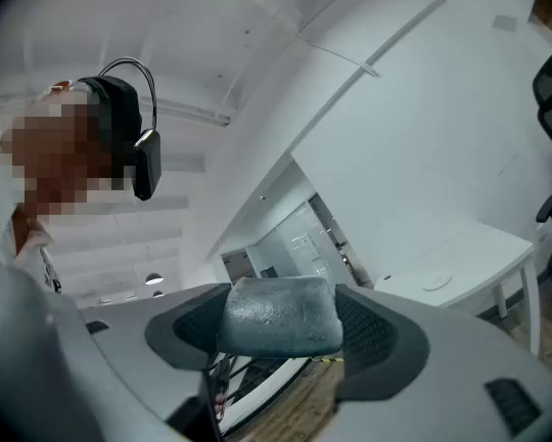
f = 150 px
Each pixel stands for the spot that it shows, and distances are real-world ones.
How far is it from point [263, 159] over to point [219, 136]?
Approx. 1.22 m
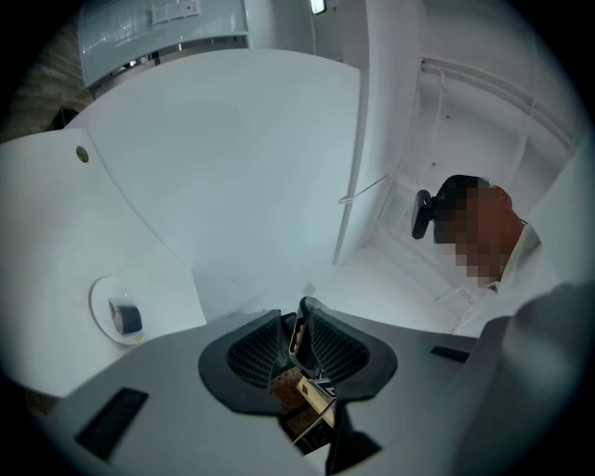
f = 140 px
How far is it from point [403, 316] over to point [405, 199]?
Approx. 1.86 m
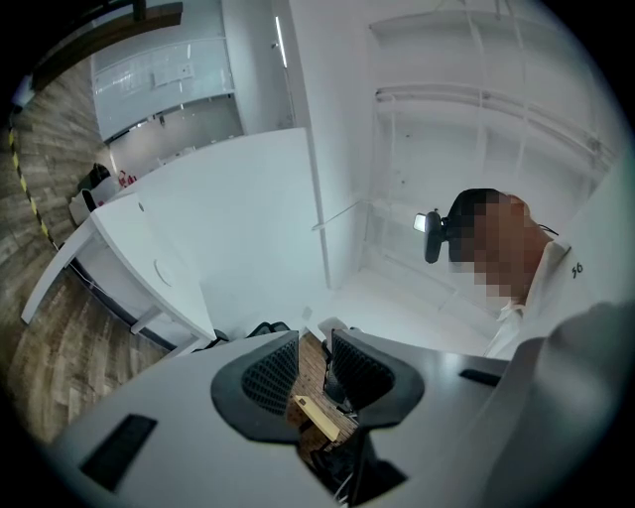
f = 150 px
How far is it from point [446, 311] over to point [259, 284]?
Approx. 3.01 m
